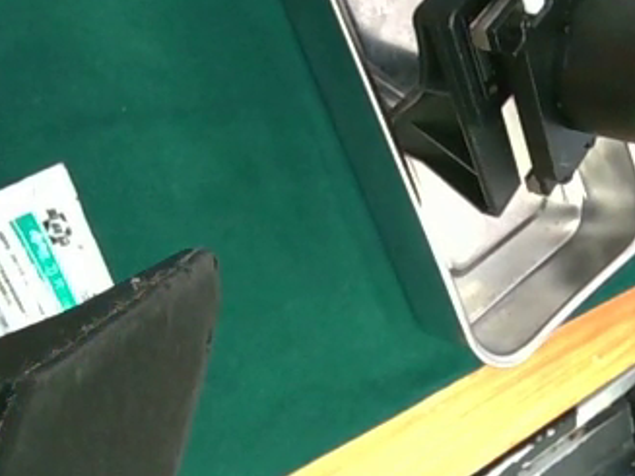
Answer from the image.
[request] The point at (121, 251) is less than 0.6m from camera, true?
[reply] Yep.
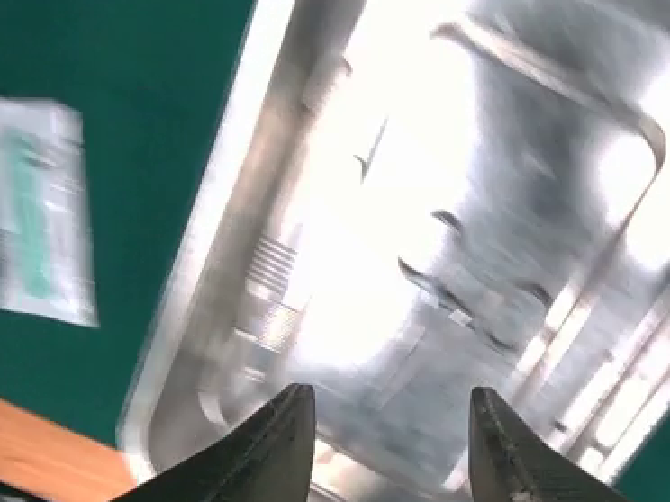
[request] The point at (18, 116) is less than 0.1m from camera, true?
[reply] Nope.
